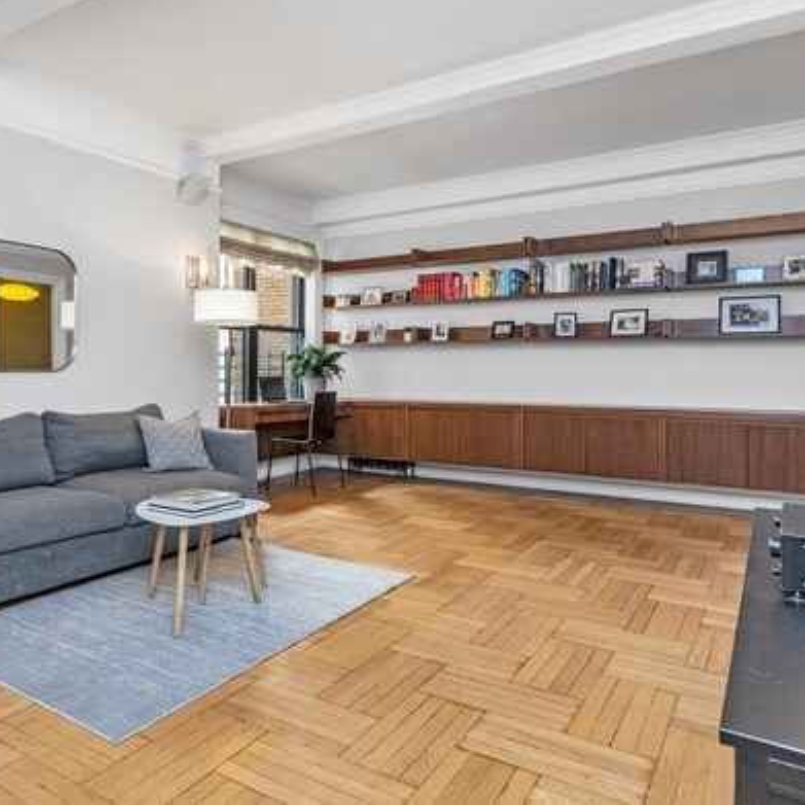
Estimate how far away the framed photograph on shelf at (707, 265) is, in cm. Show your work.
Edge pixels: (686, 267), (728, 267)
Actual size ≈ 31.6 cm
Apparent size = 728 - 686 = 42 px
Focal length ≈ 690 px
Depth = focal length · actual size / apparent size = 690 · 31.6 / 42 = 519.1 cm
